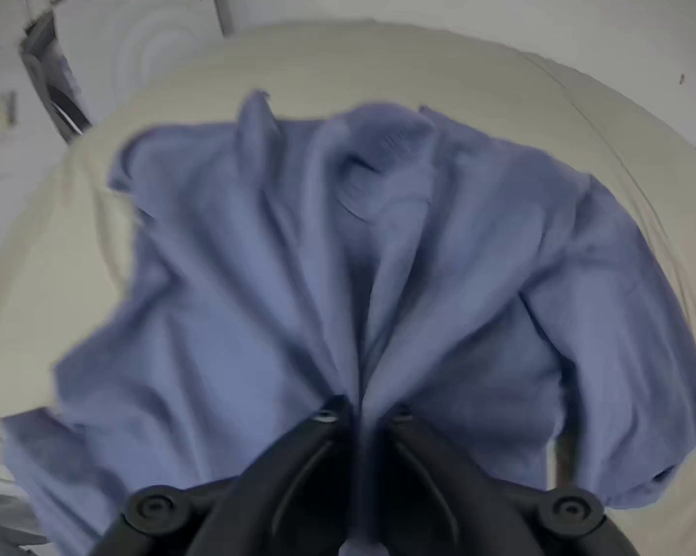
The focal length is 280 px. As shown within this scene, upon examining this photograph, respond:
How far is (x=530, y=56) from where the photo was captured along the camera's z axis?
53.6cm

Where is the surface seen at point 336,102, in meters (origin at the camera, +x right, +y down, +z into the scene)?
(-0.020, -0.260, 0.360)

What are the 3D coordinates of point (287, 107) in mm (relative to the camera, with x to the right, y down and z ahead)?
(-98, -264, 375)

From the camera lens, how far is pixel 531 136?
252 mm

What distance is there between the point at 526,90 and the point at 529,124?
0.672 ft

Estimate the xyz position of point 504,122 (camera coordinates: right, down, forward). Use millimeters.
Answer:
(194, -198, 277)

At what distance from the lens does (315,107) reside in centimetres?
35.6

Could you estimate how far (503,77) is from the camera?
42.4 centimetres

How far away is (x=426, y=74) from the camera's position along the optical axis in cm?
43.6

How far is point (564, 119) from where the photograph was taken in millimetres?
289

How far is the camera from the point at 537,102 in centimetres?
32.9

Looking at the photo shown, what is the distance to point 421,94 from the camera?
35.3 cm

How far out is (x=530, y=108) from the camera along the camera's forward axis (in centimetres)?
30.9
